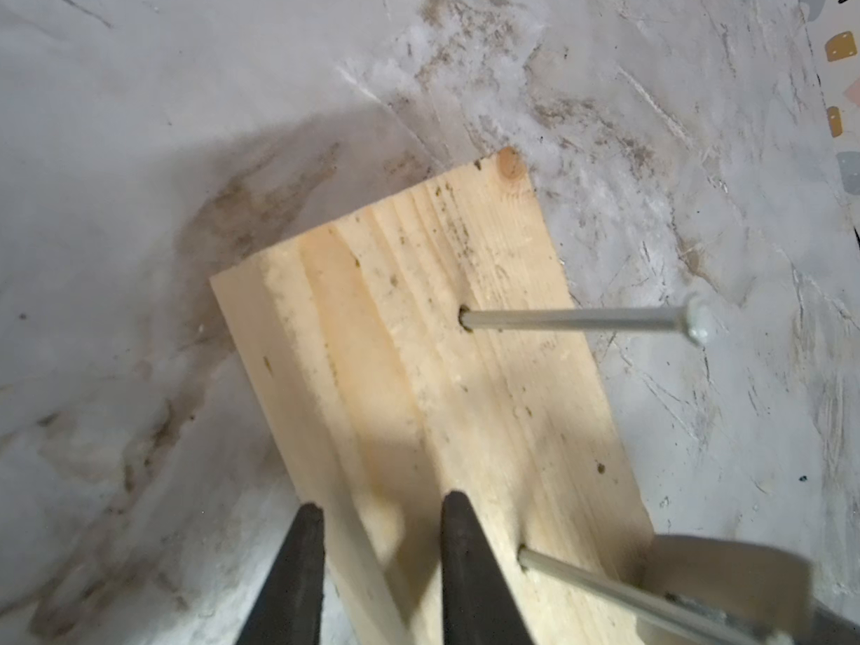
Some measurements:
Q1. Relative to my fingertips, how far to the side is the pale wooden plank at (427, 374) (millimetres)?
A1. 13 millimetres right

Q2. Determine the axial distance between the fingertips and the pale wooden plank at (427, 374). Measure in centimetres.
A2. Approximately 1.5 centimetres

